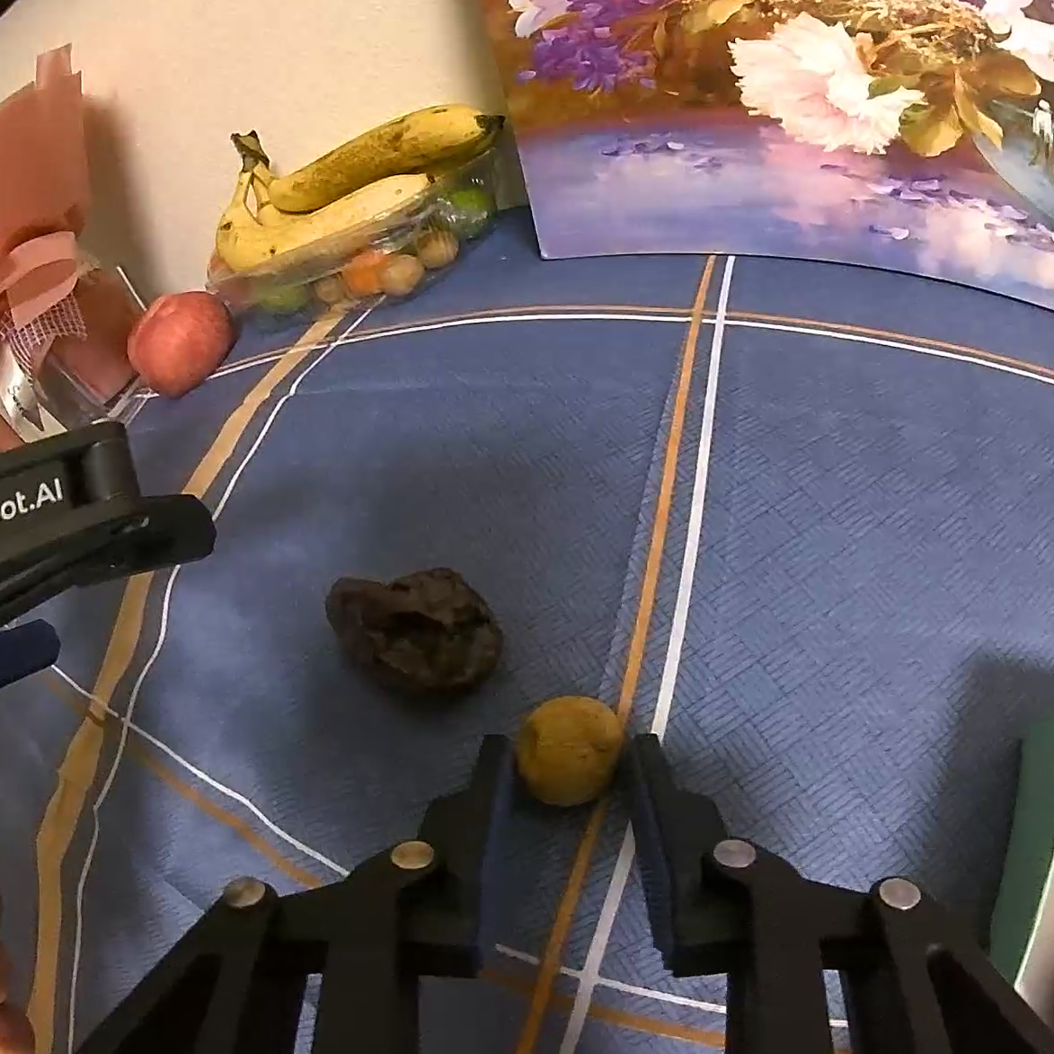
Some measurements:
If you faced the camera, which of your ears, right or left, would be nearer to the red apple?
right
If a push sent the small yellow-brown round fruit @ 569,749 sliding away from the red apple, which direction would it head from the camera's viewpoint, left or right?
right
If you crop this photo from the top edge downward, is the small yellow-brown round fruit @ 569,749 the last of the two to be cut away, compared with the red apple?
yes
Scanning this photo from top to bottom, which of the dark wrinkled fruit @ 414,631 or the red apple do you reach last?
the dark wrinkled fruit
